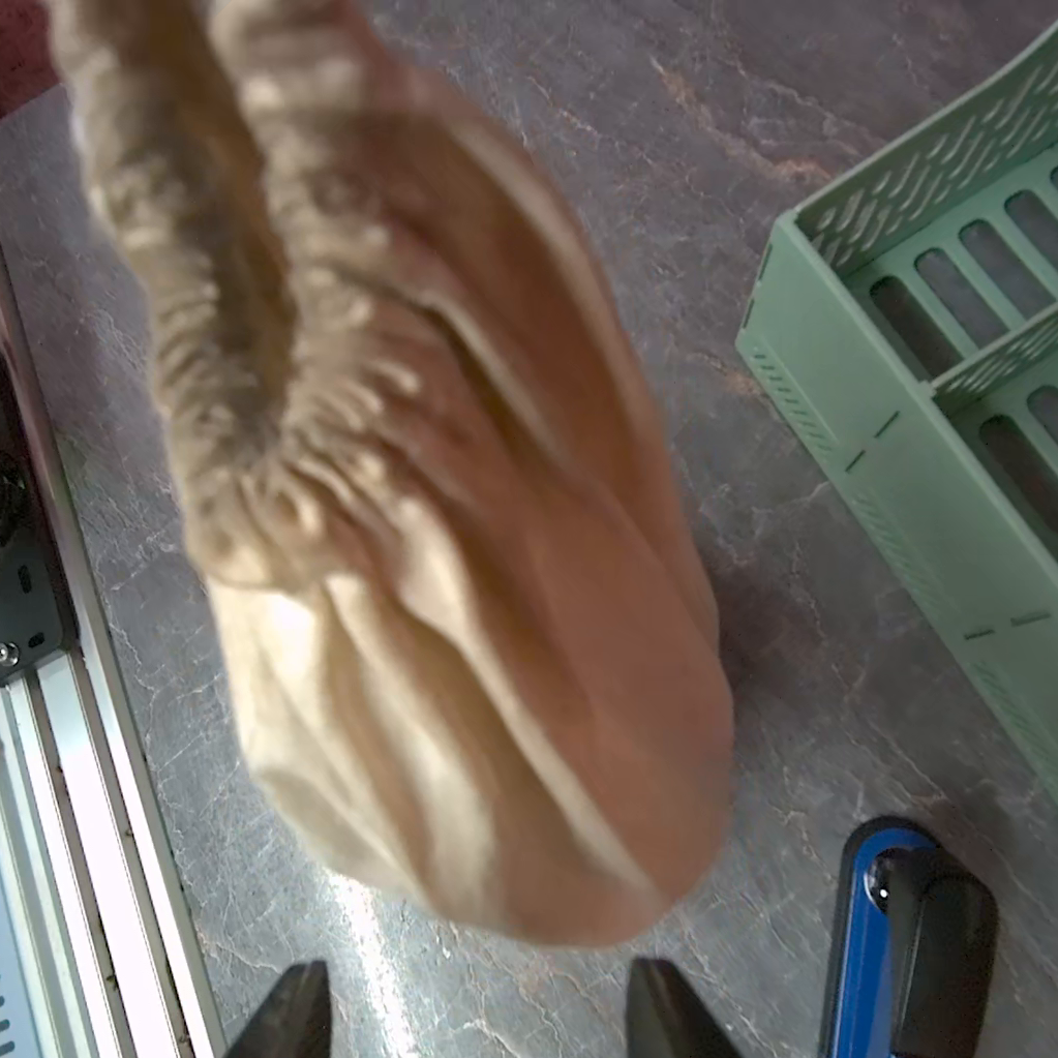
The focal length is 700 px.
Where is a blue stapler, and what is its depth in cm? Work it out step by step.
Location: (918, 911)
Edge pixels: (824, 1021), (978, 1039)
Span in pixels = sqrt((978 - 824)^2 + (1039 - 1021)^2) = 155 px
True span ≈ 5.6 cm
Depth = focal length * true span / span in pixels = 700 * 5.6 / 155 = 25.3 cm
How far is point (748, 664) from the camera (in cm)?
32.2
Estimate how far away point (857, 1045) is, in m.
0.274
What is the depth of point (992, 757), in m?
0.297
